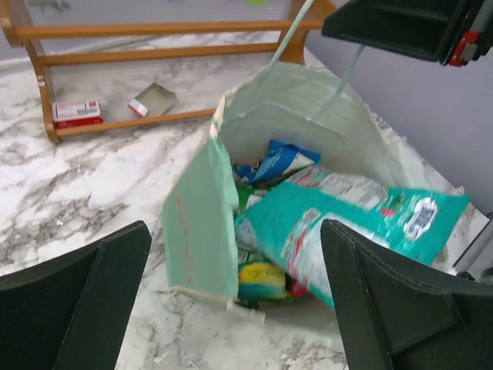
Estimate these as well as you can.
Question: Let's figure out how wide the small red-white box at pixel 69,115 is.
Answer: 0.038 m.

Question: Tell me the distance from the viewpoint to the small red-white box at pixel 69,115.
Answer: 0.462 m.

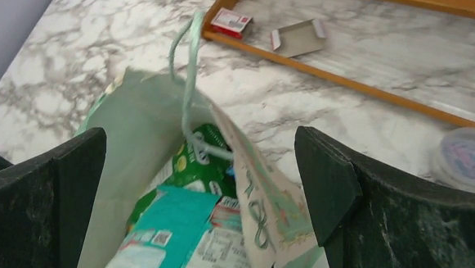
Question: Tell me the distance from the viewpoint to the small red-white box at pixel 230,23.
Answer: 0.553 m.

